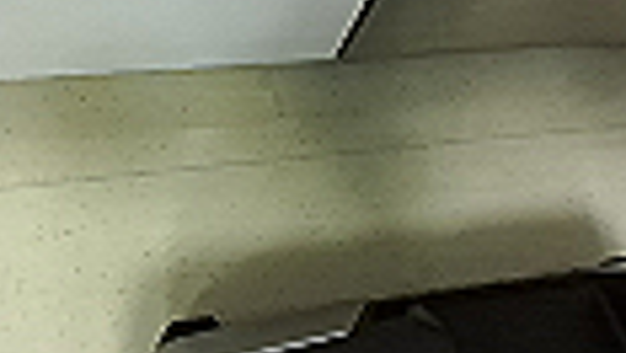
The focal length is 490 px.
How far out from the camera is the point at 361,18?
0.576 m

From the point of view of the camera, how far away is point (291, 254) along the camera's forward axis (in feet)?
2.137

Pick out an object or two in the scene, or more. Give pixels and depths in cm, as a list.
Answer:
- speckled floor [93, 248]: 59.3 cm

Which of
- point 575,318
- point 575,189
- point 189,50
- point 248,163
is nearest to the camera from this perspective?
point 575,318

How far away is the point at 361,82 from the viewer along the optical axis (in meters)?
0.745

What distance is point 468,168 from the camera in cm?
75.4

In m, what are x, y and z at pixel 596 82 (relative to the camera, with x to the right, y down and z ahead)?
(0.471, -0.156, 0.860)

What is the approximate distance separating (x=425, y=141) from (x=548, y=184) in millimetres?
208

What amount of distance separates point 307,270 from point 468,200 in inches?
10.53

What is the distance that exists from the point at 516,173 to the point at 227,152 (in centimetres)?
44.2

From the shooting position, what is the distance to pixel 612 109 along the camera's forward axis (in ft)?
2.799

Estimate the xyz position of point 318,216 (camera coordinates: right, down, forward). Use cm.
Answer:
(0.6, 5.6, 67.5)

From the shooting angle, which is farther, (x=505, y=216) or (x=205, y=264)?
(x=505, y=216)

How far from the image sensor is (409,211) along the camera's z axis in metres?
0.711

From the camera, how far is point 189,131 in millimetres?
660

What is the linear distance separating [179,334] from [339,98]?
1.356 feet

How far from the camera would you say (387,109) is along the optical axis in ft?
2.446

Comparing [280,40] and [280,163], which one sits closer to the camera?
[280,40]
